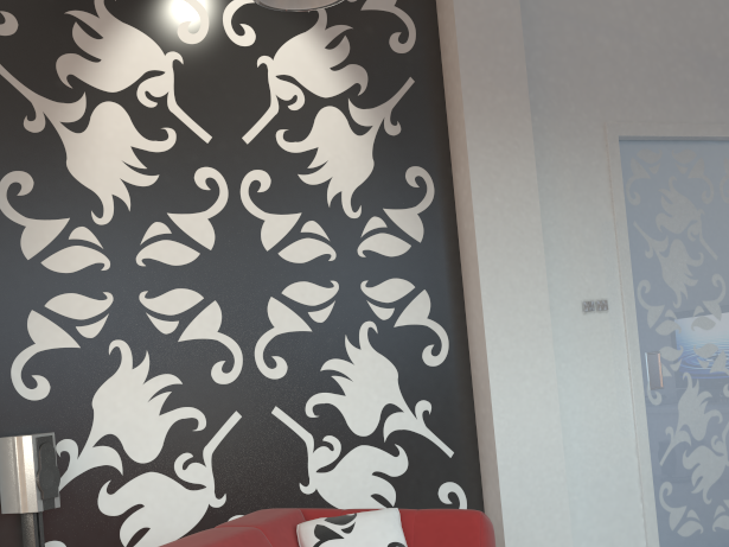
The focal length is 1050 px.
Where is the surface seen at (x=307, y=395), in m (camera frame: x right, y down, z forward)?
(-0.28, 0.61, 5.22)

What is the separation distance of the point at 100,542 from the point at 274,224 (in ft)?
5.63

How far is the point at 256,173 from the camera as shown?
5271 millimetres

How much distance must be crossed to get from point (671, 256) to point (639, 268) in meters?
0.25

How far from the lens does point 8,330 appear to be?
4777mm

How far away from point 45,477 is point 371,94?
2.50 metres

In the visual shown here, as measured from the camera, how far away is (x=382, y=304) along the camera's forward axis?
5.42m

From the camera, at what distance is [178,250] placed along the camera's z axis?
16.7 feet

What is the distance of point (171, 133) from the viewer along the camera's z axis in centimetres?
515

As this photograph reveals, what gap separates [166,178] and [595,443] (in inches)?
107

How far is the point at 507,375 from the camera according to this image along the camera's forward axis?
5.41 metres

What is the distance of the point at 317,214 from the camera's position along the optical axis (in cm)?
536

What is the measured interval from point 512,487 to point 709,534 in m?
1.55

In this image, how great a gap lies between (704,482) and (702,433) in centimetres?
29

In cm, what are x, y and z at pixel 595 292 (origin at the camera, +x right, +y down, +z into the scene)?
(131, 11, 589)

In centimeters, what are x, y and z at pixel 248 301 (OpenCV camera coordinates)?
(-57, 14, 518)

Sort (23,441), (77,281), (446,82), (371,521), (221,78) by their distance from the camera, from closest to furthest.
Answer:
(371,521), (23,441), (77,281), (221,78), (446,82)

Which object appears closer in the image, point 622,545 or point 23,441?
point 23,441

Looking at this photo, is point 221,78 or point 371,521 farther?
point 221,78

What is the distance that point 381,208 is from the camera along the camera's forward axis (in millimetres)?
5485

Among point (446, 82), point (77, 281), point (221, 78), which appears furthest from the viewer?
point (446, 82)

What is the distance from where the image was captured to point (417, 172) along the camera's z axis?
558cm

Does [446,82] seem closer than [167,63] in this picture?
No
